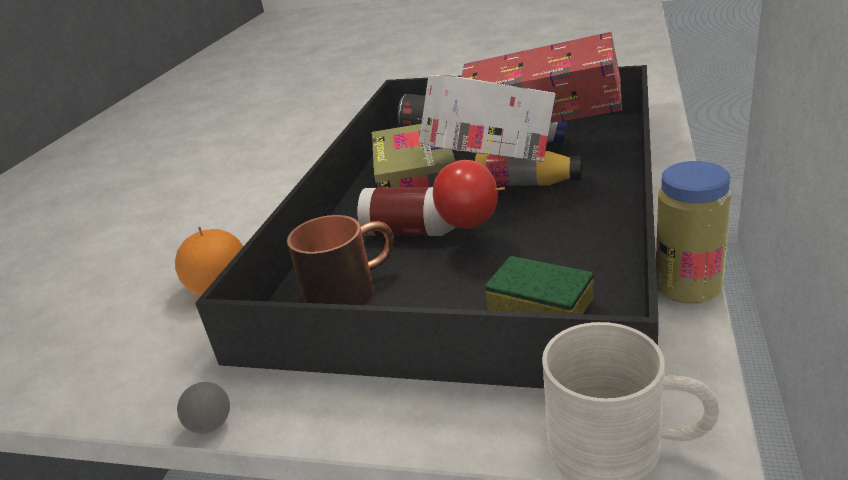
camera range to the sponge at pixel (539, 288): 641 mm.
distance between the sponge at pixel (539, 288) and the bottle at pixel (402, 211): 213 mm.
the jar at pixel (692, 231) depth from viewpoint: 604 mm.
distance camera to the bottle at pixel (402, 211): 789 mm.
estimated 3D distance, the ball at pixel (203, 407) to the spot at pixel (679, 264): 431 mm.
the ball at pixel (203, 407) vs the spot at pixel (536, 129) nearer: The ball at pixel (203, 407).
